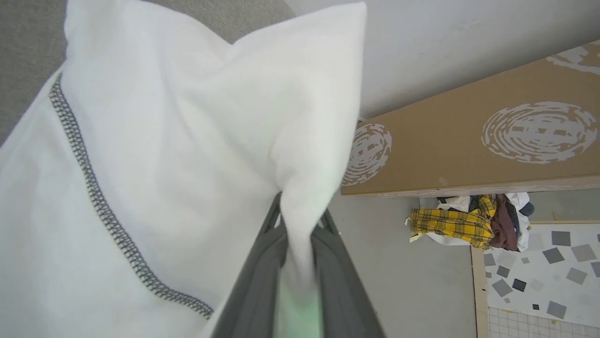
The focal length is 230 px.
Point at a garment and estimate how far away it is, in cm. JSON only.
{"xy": [465, 226], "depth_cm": 79.3}
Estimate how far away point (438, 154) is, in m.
0.580
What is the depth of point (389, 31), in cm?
45.7
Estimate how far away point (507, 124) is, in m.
0.479
